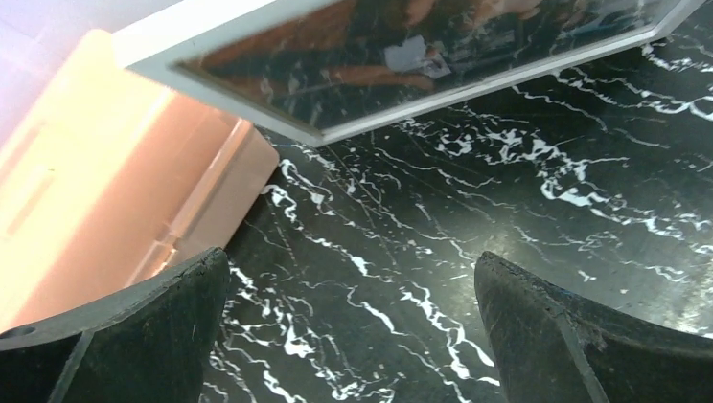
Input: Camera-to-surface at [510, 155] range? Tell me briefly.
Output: About 48.2 centimeters from the camera.
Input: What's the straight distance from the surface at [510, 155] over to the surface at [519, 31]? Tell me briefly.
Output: Roughly 14.5 centimeters.
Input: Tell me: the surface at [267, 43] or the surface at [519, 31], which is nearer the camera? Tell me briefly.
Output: The surface at [267, 43], by the look of it.
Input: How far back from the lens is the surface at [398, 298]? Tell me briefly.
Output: Depth: 47.4 centimeters.
